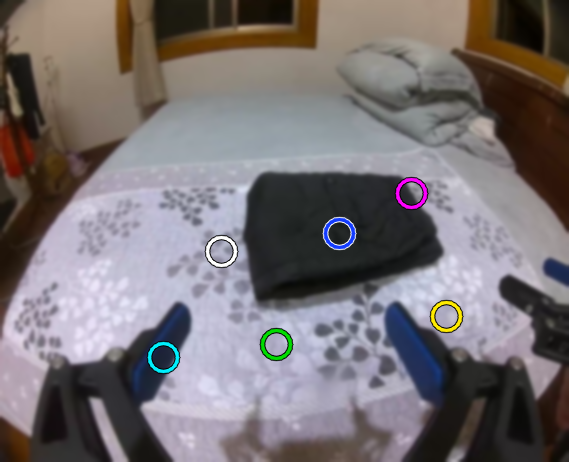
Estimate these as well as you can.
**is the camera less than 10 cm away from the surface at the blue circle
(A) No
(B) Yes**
(A)

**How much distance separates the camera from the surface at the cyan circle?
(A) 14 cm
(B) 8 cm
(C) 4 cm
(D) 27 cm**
(B)

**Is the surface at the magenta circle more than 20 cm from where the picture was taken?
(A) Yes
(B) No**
(A)

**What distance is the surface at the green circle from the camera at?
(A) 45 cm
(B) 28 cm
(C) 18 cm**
(B)

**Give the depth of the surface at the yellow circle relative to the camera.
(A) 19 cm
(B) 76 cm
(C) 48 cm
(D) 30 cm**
(D)

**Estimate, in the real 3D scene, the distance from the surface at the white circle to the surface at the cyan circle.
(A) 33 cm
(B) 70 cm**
(A)

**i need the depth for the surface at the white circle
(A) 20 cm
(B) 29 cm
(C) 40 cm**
(C)

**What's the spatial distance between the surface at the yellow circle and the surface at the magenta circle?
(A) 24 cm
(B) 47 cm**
(A)

